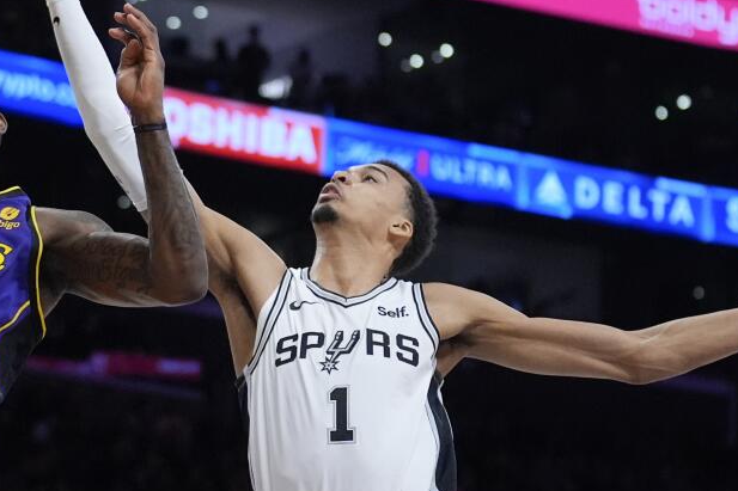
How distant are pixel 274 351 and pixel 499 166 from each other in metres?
17.7

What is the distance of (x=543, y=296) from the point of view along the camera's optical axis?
2713 cm

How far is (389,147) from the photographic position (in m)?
21.3

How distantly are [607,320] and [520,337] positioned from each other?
22.9 meters

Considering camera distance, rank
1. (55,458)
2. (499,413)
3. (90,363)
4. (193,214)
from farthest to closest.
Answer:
(499,413) > (90,363) > (55,458) > (193,214)

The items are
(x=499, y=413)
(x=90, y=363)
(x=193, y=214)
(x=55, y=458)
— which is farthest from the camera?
(x=499, y=413)

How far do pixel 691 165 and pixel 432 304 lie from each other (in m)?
19.7

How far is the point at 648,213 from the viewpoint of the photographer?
2304 cm

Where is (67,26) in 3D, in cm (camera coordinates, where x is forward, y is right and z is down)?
(463, -78, -57)

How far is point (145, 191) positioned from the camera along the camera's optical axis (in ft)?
13.8

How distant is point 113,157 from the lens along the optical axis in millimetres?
4657

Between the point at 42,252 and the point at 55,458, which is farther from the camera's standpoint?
the point at 55,458

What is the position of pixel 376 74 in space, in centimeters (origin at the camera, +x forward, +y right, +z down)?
(2593, 10, -247)

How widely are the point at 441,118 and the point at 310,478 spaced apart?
708 inches

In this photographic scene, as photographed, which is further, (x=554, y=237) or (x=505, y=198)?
(x=554, y=237)

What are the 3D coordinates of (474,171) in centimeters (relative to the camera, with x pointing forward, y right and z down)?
(2195, 128, -90)

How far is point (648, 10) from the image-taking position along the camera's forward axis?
75.9 ft

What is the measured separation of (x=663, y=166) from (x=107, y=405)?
8305mm

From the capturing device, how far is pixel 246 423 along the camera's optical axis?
464cm

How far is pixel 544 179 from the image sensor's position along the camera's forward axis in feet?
73.5

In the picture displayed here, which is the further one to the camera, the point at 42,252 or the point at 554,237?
the point at 554,237

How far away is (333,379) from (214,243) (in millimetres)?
561

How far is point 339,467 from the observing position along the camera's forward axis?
14.4ft
